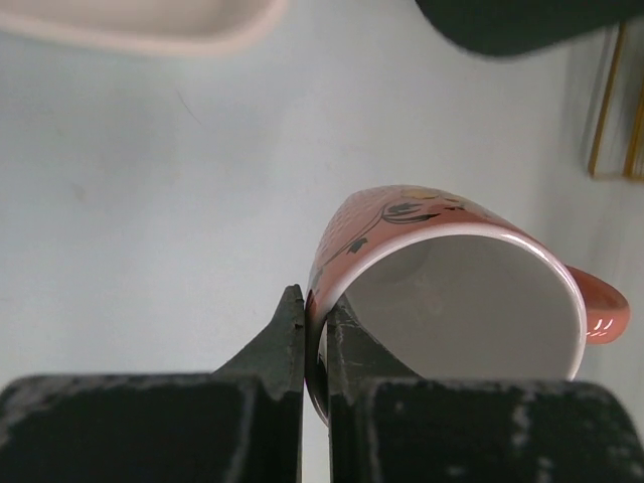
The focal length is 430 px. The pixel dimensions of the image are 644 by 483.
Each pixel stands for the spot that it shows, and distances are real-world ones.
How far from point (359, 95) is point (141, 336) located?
0.873ft

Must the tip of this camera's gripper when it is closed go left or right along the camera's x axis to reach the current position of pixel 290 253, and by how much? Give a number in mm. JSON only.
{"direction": "left", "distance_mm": 26}

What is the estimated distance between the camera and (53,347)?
33.2cm

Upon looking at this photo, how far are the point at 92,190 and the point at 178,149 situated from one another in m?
0.071

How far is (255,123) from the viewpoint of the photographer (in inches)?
13.66

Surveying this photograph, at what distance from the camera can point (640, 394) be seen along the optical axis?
1.542 feet

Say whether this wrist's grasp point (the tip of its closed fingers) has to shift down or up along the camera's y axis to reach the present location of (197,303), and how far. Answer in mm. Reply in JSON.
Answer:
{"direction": "down", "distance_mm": 31}

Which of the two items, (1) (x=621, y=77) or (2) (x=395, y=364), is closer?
(2) (x=395, y=364)

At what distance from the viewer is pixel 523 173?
1.335 ft

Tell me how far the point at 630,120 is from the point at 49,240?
0.535m

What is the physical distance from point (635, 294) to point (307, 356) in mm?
484

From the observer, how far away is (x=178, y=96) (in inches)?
13.07

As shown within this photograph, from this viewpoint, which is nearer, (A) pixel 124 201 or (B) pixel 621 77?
(A) pixel 124 201

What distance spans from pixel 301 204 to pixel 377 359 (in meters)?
0.284

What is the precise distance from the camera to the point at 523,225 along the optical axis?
1.355ft

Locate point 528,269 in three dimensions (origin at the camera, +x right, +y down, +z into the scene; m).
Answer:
(0.065, 0.009, 0.135)

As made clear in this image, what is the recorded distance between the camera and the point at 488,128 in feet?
1.291

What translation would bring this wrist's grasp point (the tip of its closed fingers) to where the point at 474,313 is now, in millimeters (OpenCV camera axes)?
(57, 8, 12)

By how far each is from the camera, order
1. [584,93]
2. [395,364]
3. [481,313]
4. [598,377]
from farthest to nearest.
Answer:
[598,377] → [584,93] → [481,313] → [395,364]

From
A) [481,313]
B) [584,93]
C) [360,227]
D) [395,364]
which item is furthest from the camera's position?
[584,93]

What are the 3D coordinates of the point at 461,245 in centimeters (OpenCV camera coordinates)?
(5.4, 0.1, 16.9)

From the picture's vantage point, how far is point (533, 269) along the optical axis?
13.2cm

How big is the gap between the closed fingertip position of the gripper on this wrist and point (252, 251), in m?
0.216

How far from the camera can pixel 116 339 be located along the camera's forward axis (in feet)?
1.121

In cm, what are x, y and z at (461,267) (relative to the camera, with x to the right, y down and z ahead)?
(5.5, 1.0, 16.9)

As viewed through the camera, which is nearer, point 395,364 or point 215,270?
point 395,364
